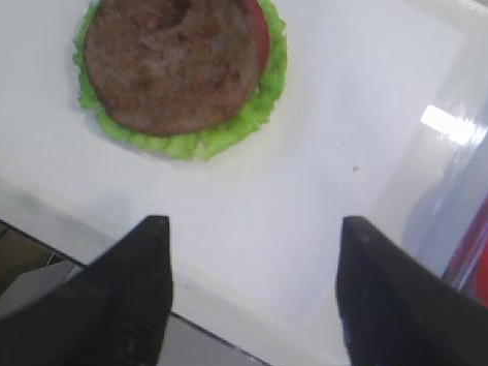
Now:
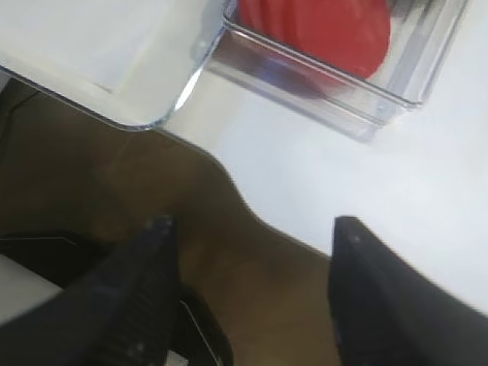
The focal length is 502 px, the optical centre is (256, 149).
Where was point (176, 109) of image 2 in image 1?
hidden
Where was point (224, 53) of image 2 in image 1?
hidden
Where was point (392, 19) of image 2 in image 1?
out of view
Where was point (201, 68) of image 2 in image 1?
hidden
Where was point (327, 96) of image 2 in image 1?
out of view
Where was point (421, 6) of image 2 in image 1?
out of view
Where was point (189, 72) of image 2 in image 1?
hidden
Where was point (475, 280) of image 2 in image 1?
out of view
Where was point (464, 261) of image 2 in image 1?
out of view
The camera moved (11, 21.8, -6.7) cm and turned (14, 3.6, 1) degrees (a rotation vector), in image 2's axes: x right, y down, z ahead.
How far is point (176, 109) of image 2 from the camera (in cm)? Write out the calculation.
In image 1: hidden, so can't triangulate
Depth by eye ≈ 33.0 cm
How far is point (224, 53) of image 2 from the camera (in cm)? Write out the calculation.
In image 1: hidden, so can't triangulate
Depth by eye ≈ 34.4 cm
